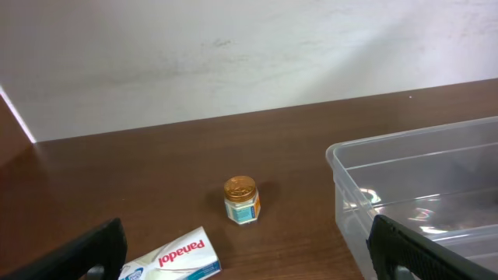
<question>Give the jar's coordinates in the camera frame, in metres, with axes x forward, y left, z up.</question>
<answer>(0.308, 0.007, -0.080)</answer>
